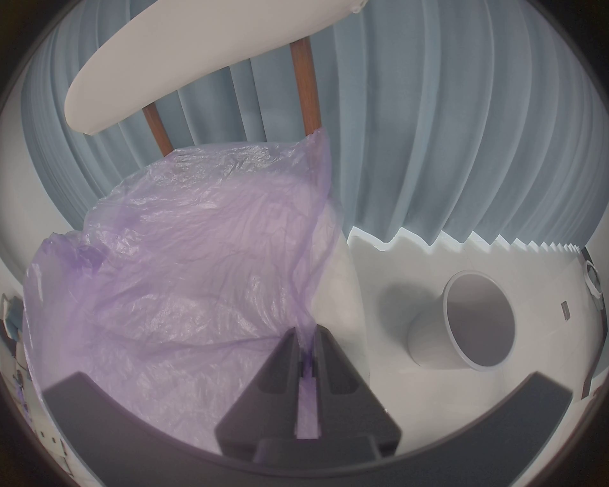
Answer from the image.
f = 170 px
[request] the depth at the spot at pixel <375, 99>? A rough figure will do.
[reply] 316 mm.
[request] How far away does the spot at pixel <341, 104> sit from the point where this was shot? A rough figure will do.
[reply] 269 mm.
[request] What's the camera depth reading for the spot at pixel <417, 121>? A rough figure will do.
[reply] 292 mm.
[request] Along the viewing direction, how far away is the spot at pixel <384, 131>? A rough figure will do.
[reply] 368 mm.
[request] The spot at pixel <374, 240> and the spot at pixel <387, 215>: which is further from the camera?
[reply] The spot at pixel <374, 240>.
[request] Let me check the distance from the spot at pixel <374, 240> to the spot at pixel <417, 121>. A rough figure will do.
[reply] 464 mm.
